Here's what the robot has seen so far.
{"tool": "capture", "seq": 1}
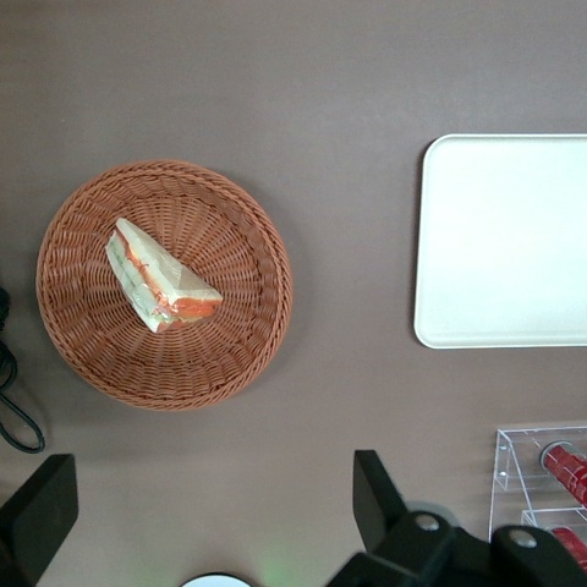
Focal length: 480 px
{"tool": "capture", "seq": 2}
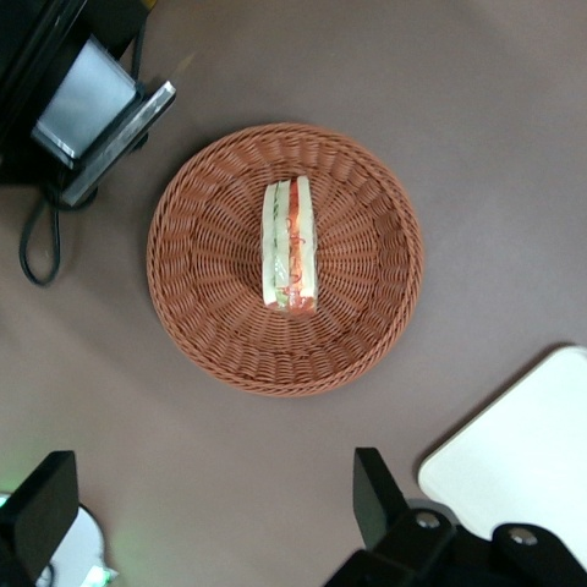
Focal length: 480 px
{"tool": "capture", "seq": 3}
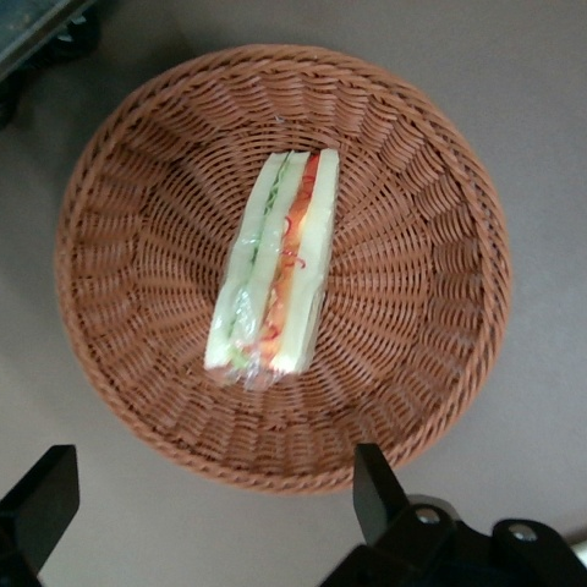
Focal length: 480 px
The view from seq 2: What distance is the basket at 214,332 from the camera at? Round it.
56 cm

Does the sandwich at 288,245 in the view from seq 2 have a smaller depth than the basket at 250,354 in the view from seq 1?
yep

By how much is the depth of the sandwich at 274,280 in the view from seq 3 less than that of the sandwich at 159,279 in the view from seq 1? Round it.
23 cm

